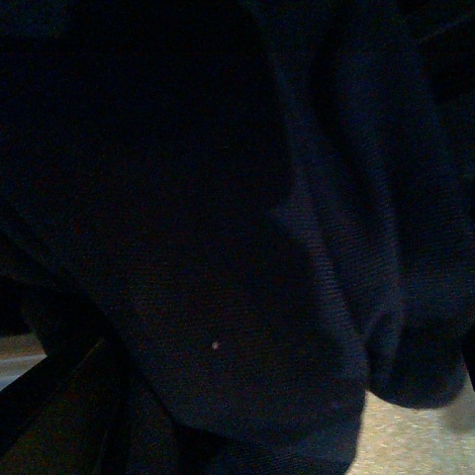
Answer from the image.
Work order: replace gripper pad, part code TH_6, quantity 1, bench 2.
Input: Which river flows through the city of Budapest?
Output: The Danube
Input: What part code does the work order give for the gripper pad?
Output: TH_6
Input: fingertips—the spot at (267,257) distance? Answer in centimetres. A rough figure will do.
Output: 3 cm
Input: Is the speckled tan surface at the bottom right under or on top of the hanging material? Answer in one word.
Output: Under
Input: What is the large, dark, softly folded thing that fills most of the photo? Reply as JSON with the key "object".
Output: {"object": "fabric"}
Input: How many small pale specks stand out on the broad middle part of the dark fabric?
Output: One small pale speck stands out there.
